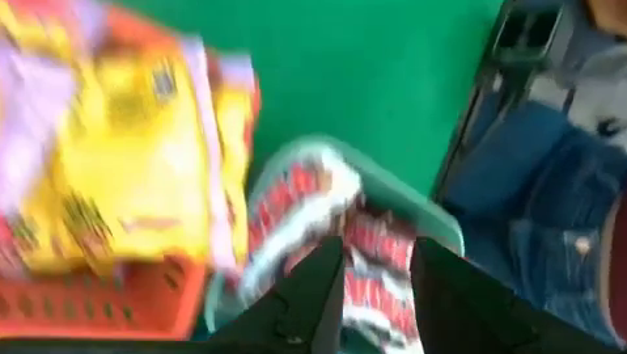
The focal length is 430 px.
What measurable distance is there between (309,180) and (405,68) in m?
0.142

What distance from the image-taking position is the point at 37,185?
15.5 centimetres

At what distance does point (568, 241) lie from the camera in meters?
0.527

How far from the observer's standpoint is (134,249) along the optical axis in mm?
164

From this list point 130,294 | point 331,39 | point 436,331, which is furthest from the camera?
point 331,39

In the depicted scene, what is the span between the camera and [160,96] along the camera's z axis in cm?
14.6

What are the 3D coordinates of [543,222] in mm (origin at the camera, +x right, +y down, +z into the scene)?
(310, 61, 556)

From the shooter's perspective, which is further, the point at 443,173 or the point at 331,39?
the point at 443,173

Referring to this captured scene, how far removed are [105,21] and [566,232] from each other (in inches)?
22.33

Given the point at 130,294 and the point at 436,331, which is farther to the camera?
the point at 130,294

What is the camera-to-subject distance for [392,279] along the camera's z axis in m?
0.235

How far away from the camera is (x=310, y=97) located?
0.255 meters

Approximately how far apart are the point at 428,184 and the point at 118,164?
9.29 inches

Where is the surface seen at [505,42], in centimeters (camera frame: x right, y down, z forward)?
(14.9, -10.4, 32.3)

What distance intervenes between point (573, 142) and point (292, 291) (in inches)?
24.75

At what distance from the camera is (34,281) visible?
166 millimetres

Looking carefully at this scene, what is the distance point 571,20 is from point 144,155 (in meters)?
0.315

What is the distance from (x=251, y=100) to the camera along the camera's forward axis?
0.497 feet

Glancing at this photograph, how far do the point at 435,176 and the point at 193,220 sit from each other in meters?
0.224

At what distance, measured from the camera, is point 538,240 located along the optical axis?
55.7cm

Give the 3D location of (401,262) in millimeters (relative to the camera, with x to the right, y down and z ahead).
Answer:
(49, 48, 235)

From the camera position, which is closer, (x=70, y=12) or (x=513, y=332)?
(x=513, y=332)

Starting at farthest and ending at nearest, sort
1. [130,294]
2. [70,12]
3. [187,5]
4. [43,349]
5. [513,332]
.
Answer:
[187,5]
[130,294]
[70,12]
[513,332]
[43,349]
